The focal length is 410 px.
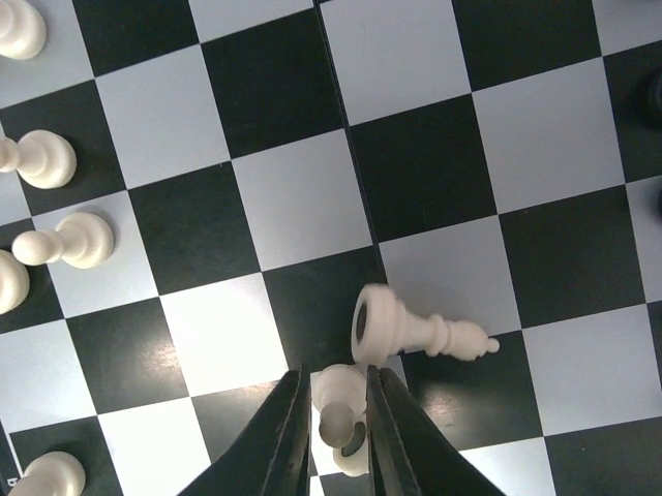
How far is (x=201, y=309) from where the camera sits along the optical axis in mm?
115

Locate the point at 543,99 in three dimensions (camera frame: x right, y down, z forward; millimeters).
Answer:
(54, -37, 99)

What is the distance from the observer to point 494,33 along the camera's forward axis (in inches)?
3.88

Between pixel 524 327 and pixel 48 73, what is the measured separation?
14.8 cm

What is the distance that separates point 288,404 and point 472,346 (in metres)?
0.06

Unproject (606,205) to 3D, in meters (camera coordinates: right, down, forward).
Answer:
(0.070, -0.011, 0.101)

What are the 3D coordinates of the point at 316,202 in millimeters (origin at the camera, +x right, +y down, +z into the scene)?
(-3, -13, 108)

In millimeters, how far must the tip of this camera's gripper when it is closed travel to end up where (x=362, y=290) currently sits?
27

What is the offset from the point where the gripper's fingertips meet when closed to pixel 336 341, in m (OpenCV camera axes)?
(0.000, -0.008, 0.017)

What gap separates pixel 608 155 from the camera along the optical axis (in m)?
0.10

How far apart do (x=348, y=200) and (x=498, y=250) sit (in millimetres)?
41

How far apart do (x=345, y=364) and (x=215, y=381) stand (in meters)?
0.04

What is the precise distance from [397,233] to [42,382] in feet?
0.38

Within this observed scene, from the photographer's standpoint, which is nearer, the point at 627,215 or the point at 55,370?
the point at 627,215

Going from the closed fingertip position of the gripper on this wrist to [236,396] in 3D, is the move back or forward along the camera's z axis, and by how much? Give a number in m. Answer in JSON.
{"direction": "forward", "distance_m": 0.022}

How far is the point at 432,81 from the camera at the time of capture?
0.10 meters

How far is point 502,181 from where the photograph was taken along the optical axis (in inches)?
4.04

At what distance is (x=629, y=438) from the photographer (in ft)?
0.35

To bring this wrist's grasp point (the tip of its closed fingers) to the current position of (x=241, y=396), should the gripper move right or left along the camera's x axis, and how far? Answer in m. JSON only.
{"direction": "left", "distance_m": 0.028}

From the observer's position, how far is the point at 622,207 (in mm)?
100

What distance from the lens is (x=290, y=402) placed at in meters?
0.07

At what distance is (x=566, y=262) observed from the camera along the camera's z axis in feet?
0.34

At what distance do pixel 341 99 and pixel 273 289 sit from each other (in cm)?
5.4

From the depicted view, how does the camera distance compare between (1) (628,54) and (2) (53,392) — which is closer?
(1) (628,54)
